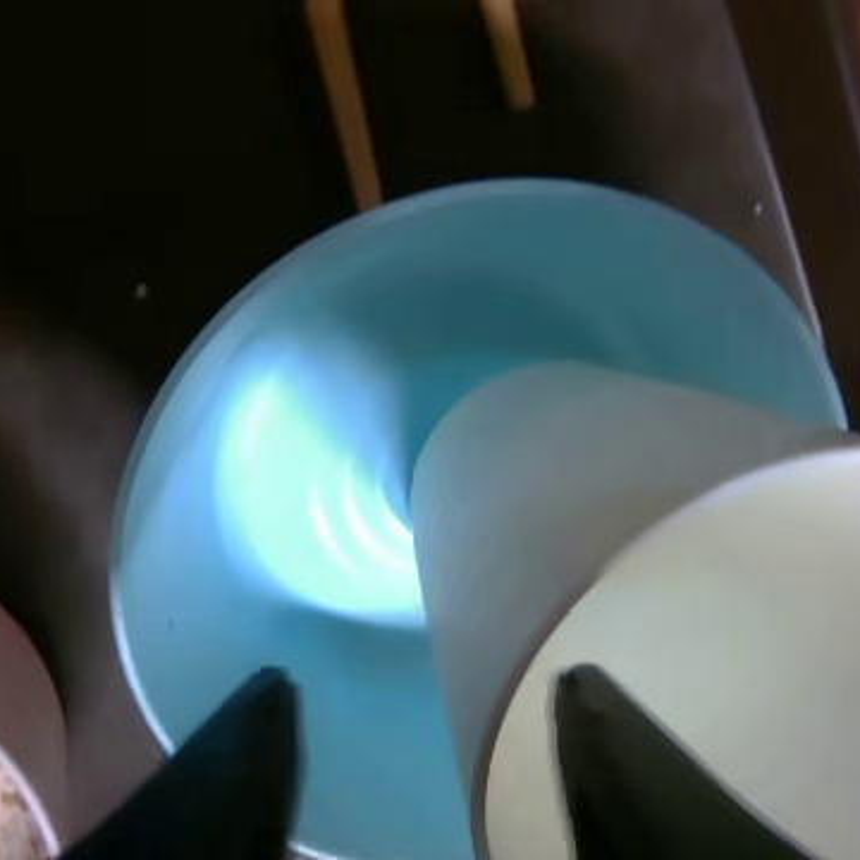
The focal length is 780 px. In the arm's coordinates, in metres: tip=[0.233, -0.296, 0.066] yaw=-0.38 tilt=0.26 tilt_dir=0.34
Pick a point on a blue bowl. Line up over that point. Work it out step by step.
Blue bowl: at (273, 478)
Where the gripper would land: (352, 517)
Offset right in the picture: about -0.015 m
Offset up in the picture: about 0.009 m
Picture right, in the arm's axes = (cos(yaw), sin(yaw)) = (cos(-0.38), sin(-0.38)) = (0.929, -0.371)
Picture up, in the arm's axes = (-sin(yaw), cos(yaw)) = (0.371, 0.929)
Move = offset right * picture right + offset up * picture up = -0.015 * (0.929, -0.371) + 0.009 * (0.371, 0.929) = (-0.011, 0.014) m
Target = tip + move = (0.233, -0.296) + (-0.011, 0.014) = (0.222, -0.282) m
Length of the move = sqrt((-0.011)^2 + 0.014^2) = 0.018 m
Lined up before the move (within 0.02 m)? 0.018 < 0.02, so yes
